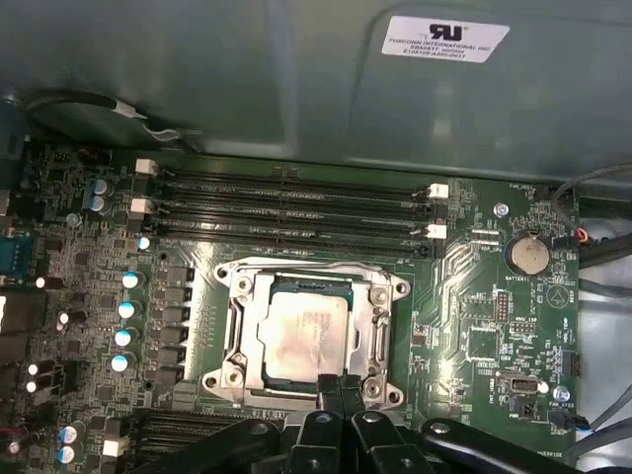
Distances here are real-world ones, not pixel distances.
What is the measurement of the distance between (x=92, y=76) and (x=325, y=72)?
0.088 meters

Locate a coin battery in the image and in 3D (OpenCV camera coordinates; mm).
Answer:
(527,255), at (112, 7, 204)

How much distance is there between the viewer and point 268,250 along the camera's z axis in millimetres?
207

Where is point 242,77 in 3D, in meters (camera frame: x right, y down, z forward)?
(-0.025, -0.057, 0.135)

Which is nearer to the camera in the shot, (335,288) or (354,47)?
(354,47)

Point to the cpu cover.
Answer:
[250, 331]

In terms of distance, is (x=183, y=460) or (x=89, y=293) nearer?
(x=183, y=460)

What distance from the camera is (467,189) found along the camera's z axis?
0.699 feet

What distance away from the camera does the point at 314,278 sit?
0.202 m

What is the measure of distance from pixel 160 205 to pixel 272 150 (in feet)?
0.211

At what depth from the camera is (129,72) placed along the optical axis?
139mm

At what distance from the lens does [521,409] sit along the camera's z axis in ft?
0.659

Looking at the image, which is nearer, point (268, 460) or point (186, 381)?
point (268, 460)

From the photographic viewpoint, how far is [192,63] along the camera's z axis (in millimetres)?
129

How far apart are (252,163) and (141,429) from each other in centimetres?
14.4

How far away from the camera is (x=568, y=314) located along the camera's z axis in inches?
8.15

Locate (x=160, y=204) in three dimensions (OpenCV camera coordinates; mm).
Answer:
(-79, -19, 201)

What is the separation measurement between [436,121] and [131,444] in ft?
0.655

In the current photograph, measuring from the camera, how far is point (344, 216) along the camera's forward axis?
208 mm
